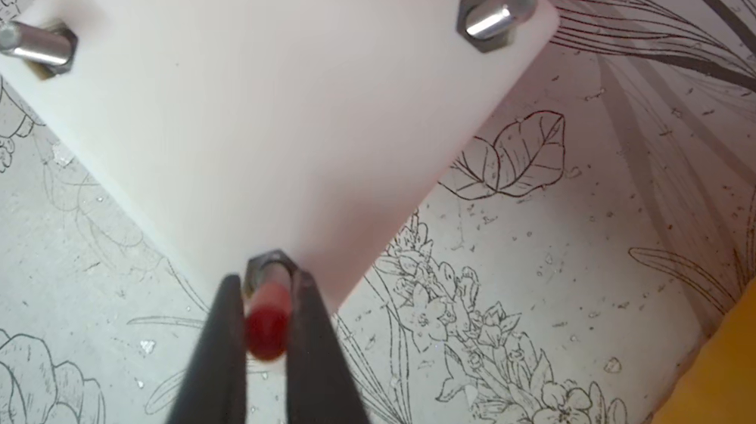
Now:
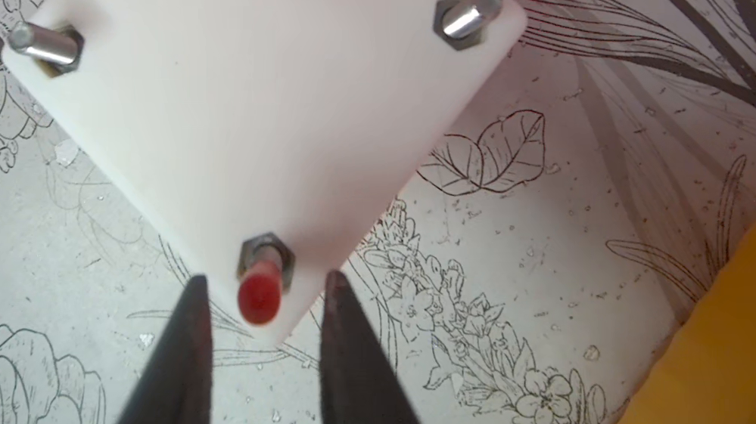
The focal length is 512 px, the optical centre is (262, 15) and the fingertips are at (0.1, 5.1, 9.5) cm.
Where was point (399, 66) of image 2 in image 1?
[419, 70]
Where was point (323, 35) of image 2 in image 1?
[336, 35]
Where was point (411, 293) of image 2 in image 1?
[423, 301]
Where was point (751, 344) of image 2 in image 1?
out of view
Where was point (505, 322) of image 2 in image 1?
[522, 332]
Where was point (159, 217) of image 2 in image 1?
[156, 230]
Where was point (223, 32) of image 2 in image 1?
[228, 31]
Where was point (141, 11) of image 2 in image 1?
[139, 8]
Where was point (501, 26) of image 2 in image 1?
[533, 26]
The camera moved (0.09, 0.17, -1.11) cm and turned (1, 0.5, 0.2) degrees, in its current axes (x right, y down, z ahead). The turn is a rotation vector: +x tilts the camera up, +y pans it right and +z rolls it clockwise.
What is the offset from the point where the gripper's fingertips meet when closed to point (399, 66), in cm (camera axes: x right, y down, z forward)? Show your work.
Match in image 1: (419, 70)
Lens distortion: small
Without the rotation = (419, 70) rotated by (-1, -0.5, -0.2) degrees = (415, 78)
Parallax in x = 415 - 399 = 16 px
Pixels from centre = 415 - 262 = 153 px
Depth = (focal length * move right - pixels from centre * move ahead) / parallax = (512 * 0.09 - 153 * (-1.11)) / 16 = (46.08 - (-169.83)) / 16 = 215.91 / 16 = 13.5 cm
Right of the camera = (x - centre x) * depth / focal length = (399 - 262) * 13.5 / 512 = 3.6 cm
Down from the camera = (y - centre y) * depth / focal length = (66 - 15) * 13.5 / 512 = 1.3 cm
From the fingertips = (right, down, depth) - fingertips = (3.6, 1.3, 13.5) - (0.1, 5.1, 9.5) = (3.5, -3.8, 4.0) cm
Is that point where the fingertips would close? no
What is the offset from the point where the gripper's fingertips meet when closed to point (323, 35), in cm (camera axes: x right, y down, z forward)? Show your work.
Match in image 1: (336, 35)
Lens distortion: small
Without the rotation = (336, 35) rotated by (-1, -0.5, -0.2) degrees = (332, 44)
Parallax in x = 332 - 323 = 9 px, too small to triangulate
Depth by eye ≈ 14.0 cm
Right of the camera = (x - centre x) * depth / focal length = (323 - 262) * 14.0 / 512 = 1.7 cm
Down from the camera = (y - centre y) * depth / focal length = (35 - 15) * 14.0 / 512 = 0.5 cm
From the fingertips = (right, down, depth) - fingertips = (1.7, 0.5, 14.0) - (0.1, 5.1, 9.5) = (1.6, -4.6, 4.5) cm
Is that point where the fingertips would close? no
